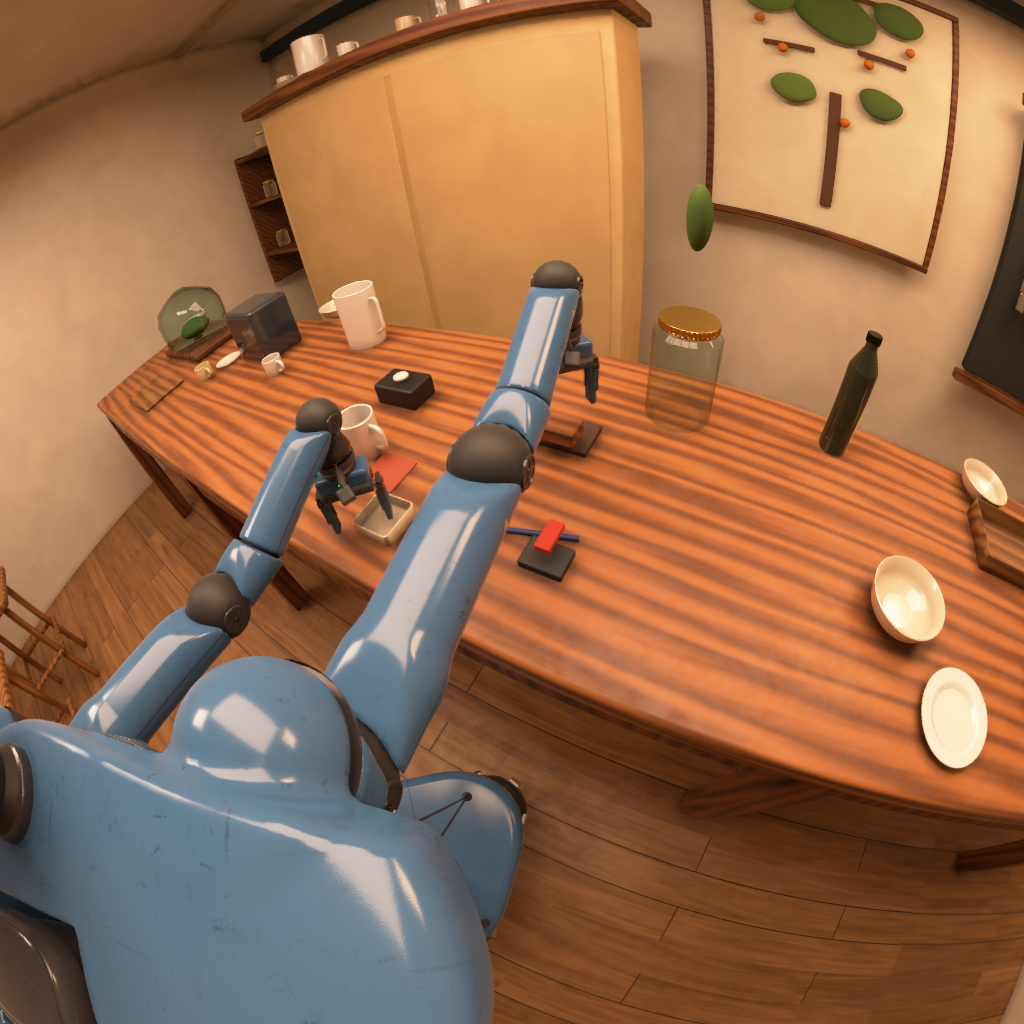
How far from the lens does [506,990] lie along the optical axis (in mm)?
783

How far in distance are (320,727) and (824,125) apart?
2.55 m

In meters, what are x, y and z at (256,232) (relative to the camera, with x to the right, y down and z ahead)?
(-2.074, -2.269, 2.661)

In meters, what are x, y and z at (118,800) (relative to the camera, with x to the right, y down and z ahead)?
(-0.212, 0.155, 0.132)

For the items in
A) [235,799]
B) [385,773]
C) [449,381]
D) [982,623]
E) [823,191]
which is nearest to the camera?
[235,799]

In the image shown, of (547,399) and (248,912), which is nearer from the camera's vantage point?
(248,912)

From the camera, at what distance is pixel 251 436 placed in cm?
108.9

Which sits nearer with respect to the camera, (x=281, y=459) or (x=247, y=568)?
(x=247, y=568)

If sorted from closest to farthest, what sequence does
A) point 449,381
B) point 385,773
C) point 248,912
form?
point 248,912
point 385,773
point 449,381

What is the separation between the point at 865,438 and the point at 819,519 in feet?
1.20

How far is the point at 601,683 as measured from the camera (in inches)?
22.76

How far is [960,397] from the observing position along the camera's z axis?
1573mm

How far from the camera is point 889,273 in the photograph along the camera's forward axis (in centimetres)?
145.2

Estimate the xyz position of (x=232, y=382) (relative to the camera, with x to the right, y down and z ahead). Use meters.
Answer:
(-1.031, -0.478, 1.357)

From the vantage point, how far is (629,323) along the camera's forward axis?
191.1cm

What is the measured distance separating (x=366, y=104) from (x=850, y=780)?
278.7cm

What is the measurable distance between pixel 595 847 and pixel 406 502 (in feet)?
3.97

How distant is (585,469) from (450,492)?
46.8 cm

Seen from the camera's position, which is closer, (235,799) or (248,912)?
(248,912)

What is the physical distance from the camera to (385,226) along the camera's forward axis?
6.367 ft

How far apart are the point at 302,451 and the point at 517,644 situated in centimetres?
42.3

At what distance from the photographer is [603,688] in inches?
22.55

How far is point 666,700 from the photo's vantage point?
0.55m
